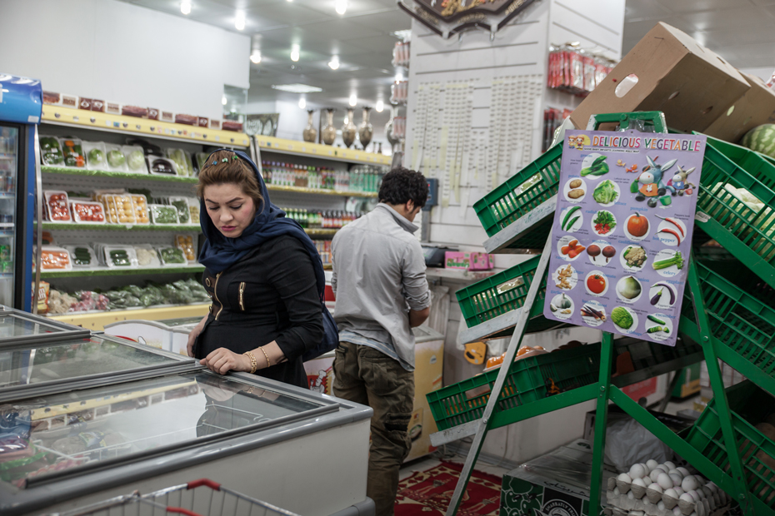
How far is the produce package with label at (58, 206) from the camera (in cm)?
489.5
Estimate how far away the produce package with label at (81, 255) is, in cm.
517.2
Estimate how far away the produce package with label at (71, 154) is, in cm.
498.8
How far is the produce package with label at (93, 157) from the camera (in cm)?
510.9
